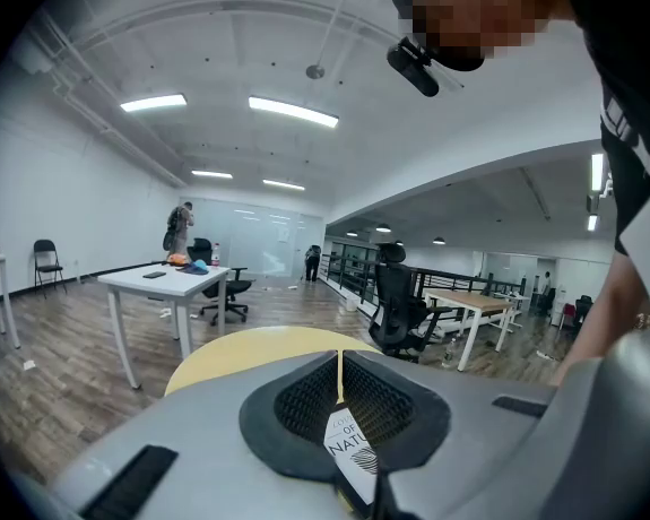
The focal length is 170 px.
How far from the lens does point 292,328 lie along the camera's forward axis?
66.6 centimetres

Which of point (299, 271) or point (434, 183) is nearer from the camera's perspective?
point (434, 183)

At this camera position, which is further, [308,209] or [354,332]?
[308,209]

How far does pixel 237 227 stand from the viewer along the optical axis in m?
5.522

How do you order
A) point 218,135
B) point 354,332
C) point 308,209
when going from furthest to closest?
point 308,209 > point 218,135 > point 354,332

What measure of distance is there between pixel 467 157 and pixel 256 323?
3248 mm

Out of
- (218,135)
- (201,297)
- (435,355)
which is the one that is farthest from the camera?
(218,135)

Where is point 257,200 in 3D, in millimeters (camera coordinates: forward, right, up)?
(5685, -2376, 2077)

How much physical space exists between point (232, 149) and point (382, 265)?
224.35 inches

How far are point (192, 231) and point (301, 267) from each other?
399.6 centimetres

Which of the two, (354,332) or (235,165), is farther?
(235,165)

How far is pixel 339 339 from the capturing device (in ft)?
1.995

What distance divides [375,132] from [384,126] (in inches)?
11.80

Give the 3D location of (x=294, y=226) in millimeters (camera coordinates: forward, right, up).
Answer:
(6064, -1096, 1196)

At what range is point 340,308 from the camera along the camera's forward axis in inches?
129.22

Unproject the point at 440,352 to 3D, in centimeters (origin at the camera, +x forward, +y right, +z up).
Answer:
(176.1, 148.4, -119.7)

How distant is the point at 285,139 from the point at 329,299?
4.075 meters

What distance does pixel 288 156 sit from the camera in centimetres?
472.7

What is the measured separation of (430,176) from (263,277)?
16.596ft

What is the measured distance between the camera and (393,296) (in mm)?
1306

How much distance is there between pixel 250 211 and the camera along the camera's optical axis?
563.1 cm

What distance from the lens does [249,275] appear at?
17.426 ft

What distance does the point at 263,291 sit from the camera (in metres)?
3.762
